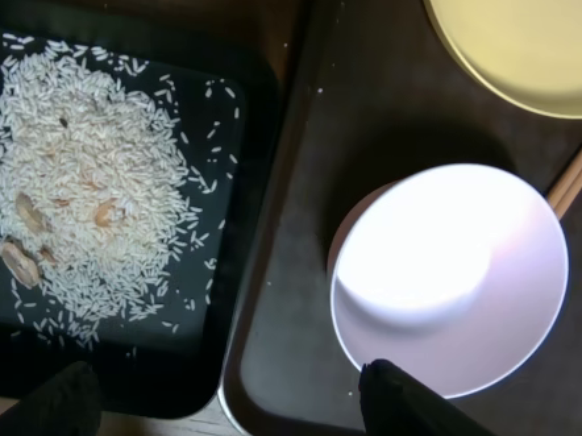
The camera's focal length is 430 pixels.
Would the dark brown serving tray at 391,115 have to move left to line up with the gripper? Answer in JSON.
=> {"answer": true}
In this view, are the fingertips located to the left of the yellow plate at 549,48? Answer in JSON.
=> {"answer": true}
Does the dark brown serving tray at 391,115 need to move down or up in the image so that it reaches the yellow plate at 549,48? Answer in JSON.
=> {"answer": "up"}
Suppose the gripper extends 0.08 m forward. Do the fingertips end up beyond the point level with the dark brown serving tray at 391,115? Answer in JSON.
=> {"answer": false}
